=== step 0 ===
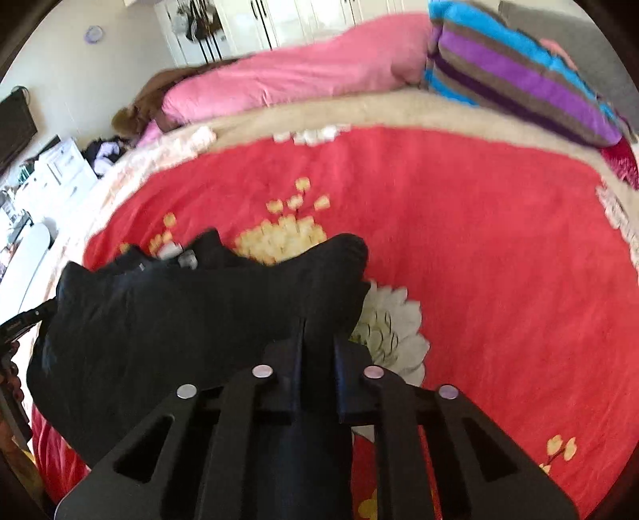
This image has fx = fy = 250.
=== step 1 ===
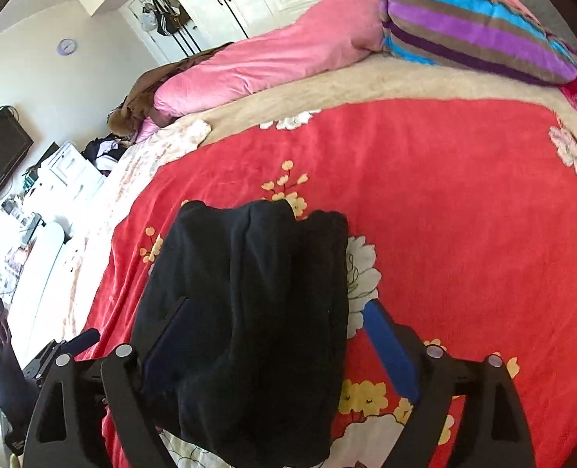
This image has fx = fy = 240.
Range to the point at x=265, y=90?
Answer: It's about 59.7 centimetres away.
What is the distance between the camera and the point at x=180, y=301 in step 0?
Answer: Around 16.2 centimetres.
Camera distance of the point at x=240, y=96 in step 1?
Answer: Close to 62.9 centimetres.
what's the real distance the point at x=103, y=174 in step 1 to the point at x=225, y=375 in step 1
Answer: Roughly 189.9 centimetres.
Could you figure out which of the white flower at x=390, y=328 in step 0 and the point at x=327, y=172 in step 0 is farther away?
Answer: The more distant is the point at x=327, y=172 in step 0.
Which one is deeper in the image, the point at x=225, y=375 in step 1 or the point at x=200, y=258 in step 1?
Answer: The point at x=200, y=258 in step 1, I'd say.
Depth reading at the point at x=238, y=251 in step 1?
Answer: I'd estimate 18.1 centimetres.
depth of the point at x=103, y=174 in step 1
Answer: About 136.5 centimetres.
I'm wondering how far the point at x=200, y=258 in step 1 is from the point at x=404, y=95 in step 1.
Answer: Just about 43.0 centimetres.
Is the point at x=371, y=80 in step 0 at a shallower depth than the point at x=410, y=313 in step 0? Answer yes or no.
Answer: No.
